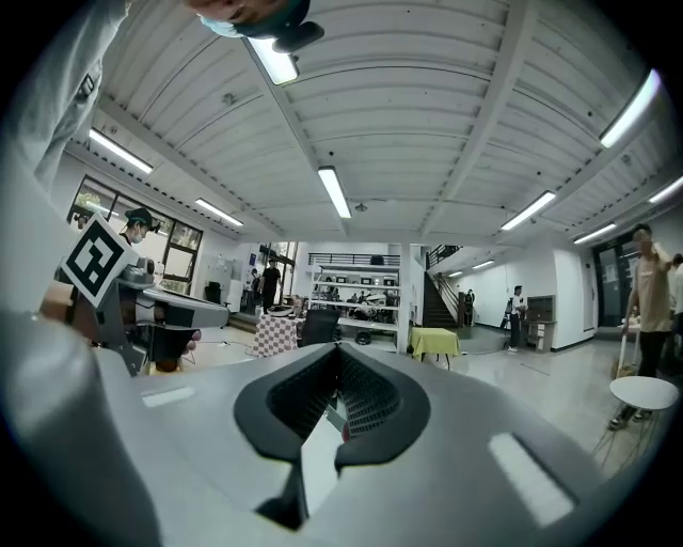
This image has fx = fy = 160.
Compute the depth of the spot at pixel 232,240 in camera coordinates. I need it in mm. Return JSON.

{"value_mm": 4952}

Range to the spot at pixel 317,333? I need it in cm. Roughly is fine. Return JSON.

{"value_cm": 206}

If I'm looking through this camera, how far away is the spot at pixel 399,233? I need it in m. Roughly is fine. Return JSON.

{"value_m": 3.96}

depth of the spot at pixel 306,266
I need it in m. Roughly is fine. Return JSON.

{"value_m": 5.49}

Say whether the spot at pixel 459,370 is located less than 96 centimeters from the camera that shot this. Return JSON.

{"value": false}

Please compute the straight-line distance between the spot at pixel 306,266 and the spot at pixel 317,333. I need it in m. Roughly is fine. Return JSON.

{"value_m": 3.65}

